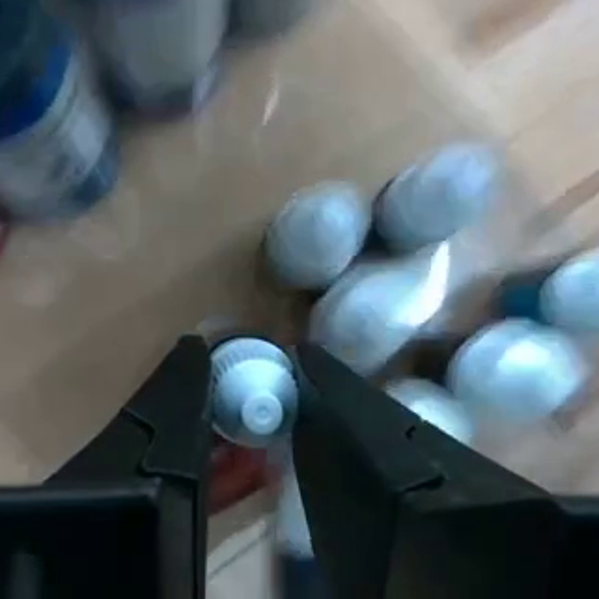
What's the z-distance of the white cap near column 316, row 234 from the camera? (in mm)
The z-distance from the camera to the white cap near column 316, row 234 is 118 millimeters.
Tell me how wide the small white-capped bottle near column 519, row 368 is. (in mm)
The small white-capped bottle near column 519, row 368 is roughly 22 millimeters across.
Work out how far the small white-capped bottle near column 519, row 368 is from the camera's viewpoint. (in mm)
In this image, the depth of the small white-capped bottle near column 519, row 368 is roughly 112 millimeters.
